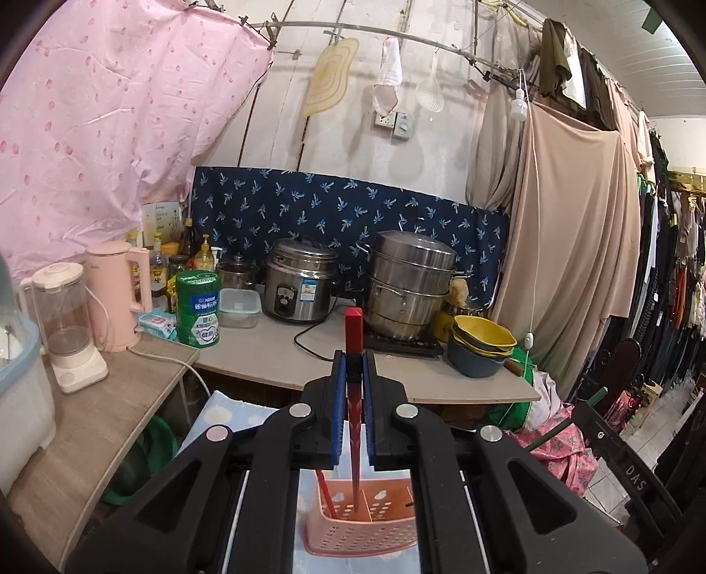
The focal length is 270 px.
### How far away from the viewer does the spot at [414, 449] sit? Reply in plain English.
Looks like 6.4 centimeters.

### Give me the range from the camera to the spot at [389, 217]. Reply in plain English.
108.5 centimeters or so.

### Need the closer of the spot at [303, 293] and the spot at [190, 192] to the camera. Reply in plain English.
Pretty sure it's the spot at [303, 293].

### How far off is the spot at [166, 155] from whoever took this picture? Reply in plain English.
Looks like 72.6 centimeters.

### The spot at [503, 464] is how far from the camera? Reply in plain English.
Approximately 5.0 centimeters.

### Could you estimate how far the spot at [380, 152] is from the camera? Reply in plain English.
Approximately 111.4 centimeters.

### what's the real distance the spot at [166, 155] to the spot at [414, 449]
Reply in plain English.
approx 109.3 centimeters

